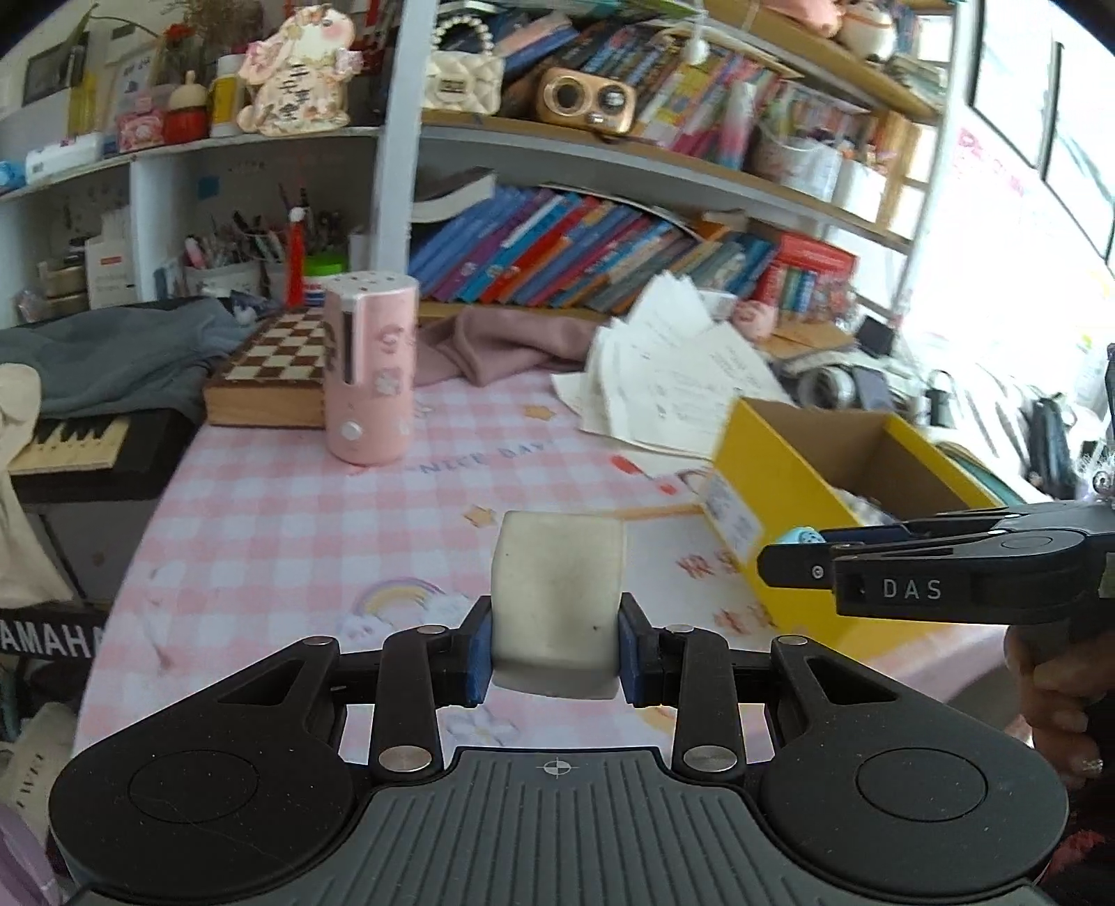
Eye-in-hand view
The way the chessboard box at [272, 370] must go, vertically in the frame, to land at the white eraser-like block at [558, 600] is down.
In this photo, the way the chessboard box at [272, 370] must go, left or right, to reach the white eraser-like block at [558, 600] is right.
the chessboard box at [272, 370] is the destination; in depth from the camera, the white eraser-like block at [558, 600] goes farther
